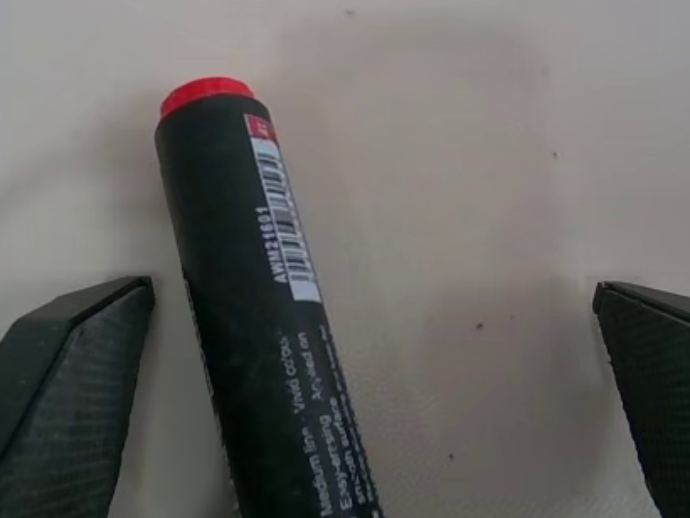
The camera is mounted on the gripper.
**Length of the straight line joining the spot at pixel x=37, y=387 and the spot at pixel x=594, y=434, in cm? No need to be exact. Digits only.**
8

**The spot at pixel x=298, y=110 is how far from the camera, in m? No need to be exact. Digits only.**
0.11

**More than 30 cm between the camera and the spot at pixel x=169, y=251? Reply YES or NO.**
NO.

